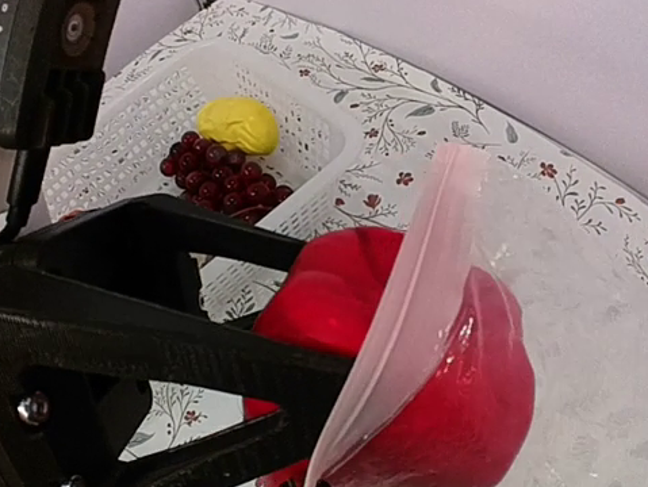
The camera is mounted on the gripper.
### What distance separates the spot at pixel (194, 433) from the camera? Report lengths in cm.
Estimated at 35.7 cm.

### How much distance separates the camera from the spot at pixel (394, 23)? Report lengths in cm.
About 50.8 cm.

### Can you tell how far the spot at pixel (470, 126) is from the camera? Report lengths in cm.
That's 46.2 cm.

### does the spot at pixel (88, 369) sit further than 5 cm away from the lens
Yes.

